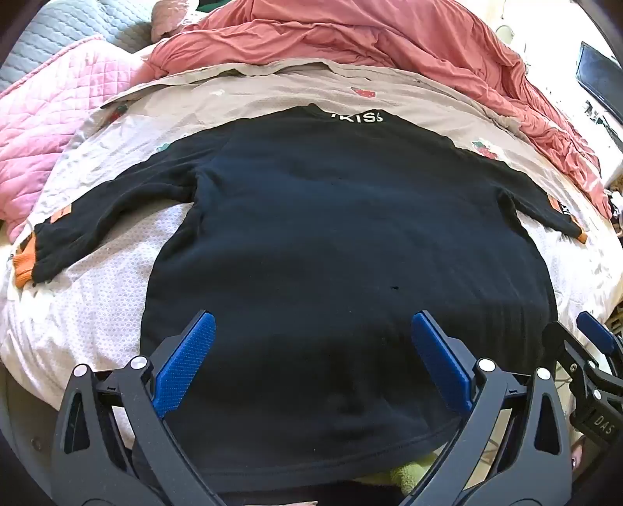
What's the depth of point 226,157 in this frame? Tell me briefly.
Estimated at 257 millimetres.
Point 287,317 vs point 420,115: is the first one nearer the camera?
yes
How far does point 426,434 lie from the point of view of this shot? Tell me briefly.
Roughly 114 millimetres from the viewpoint.
Has point 382,187 got more than 300 millimetres of space between it and the camera?
no
I wonder if point 145,317 is further away from the camera than point 211,399.
yes
Could you tell me how far apart point 211,399 and point 426,434 really are? Tell me briefly.
Roughly 145 millimetres in a straight line.
How far does point 226,157 sit from point 420,115? Tell me briefly.
Just about 395 millimetres.
